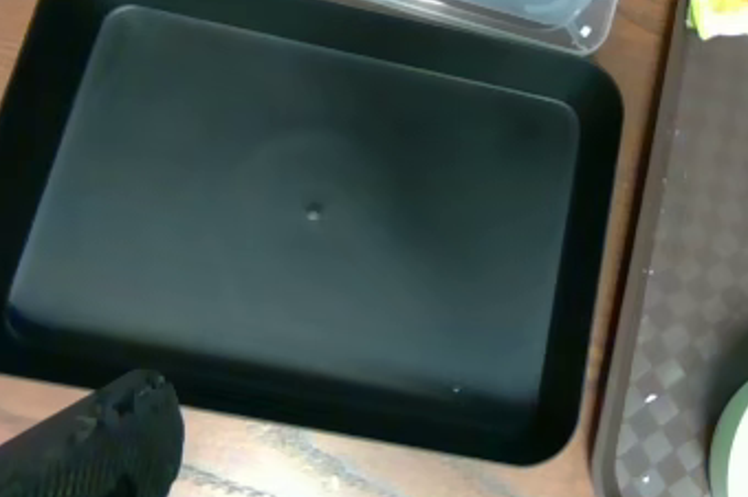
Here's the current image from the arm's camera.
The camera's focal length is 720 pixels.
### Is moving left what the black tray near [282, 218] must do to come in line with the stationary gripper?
No.

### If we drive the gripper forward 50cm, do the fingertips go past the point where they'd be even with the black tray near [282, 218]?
Yes.

